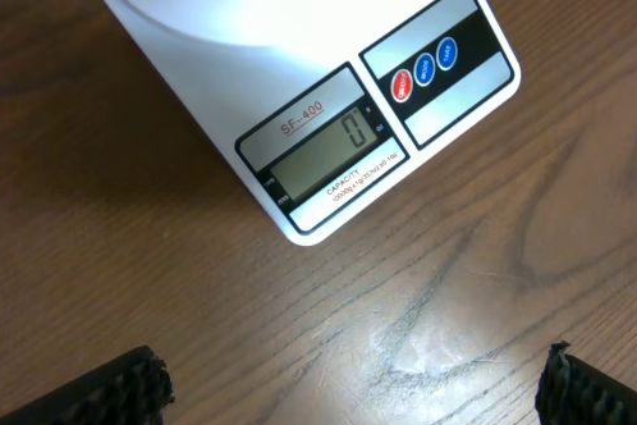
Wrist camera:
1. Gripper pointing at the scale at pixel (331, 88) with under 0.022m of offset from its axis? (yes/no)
no
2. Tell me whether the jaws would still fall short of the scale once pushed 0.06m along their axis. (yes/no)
yes
